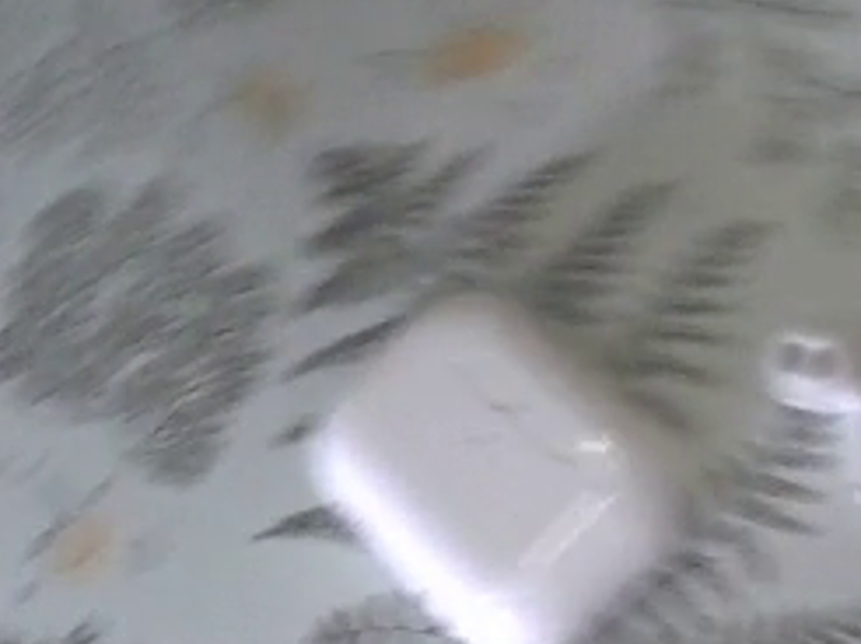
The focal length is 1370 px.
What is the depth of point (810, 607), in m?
0.21
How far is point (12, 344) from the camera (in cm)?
26.2
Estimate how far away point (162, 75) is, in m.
0.29
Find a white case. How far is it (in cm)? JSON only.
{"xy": [491, 470], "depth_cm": 20.9}
